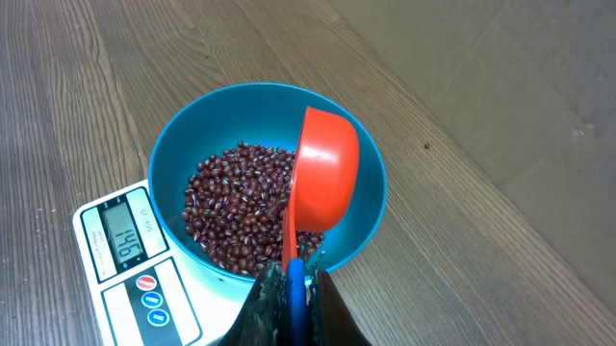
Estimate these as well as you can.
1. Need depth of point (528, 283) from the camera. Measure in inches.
13.1
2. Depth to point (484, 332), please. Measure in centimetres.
29.4
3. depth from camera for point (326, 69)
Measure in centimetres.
46.8
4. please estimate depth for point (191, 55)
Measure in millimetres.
427
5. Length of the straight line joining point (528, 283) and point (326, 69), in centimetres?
36.9
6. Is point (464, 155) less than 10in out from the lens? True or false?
false
